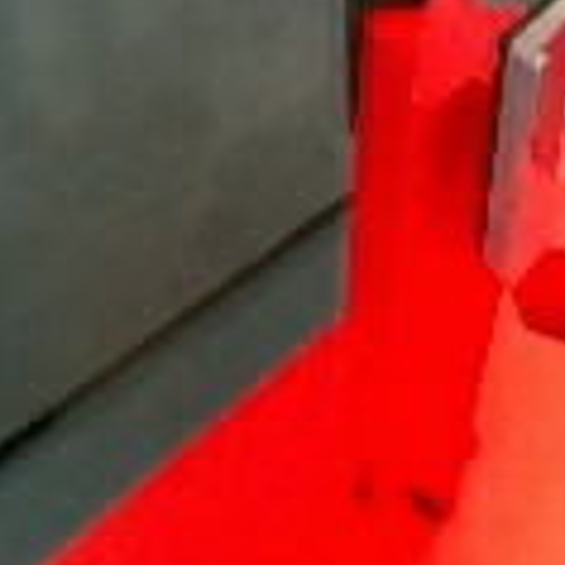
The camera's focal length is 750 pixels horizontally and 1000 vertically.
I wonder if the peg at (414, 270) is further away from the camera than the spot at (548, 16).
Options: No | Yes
Yes
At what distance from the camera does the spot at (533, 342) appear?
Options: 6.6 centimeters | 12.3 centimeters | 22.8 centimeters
22.8 centimeters
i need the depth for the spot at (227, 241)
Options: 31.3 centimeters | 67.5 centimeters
31.3 centimeters
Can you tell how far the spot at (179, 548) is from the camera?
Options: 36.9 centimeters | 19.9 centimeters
19.9 centimeters
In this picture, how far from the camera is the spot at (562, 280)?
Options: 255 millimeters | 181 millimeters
255 millimeters
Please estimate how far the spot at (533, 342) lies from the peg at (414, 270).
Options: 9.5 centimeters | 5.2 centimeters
9.5 centimeters
